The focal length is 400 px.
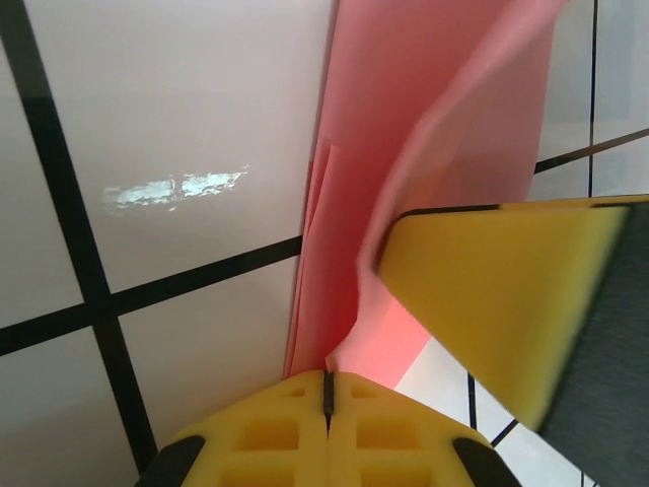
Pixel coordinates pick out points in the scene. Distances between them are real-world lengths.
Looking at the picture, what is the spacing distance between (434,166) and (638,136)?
0.178 metres

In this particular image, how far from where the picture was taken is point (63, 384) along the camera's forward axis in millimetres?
63

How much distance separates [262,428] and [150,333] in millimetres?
26

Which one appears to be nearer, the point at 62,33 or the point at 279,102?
the point at 62,33

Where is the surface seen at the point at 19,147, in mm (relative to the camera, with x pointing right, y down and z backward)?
(-43, -14, -57)

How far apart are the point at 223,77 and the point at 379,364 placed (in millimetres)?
79

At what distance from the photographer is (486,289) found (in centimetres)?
6.6

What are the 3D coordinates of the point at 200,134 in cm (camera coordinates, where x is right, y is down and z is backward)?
(-2.2, -2.0, -7.2)

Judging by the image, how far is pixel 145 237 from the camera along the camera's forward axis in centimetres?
6.8

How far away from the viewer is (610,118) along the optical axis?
0.187m

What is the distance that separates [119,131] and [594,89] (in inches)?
7.55

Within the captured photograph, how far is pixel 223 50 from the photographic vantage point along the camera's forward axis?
0.238 feet

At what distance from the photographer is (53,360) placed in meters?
0.062

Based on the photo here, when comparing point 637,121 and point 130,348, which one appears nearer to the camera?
point 130,348

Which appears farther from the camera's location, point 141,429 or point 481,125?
point 481,125

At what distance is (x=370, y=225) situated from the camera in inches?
3.82

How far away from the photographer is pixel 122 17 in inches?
2.45

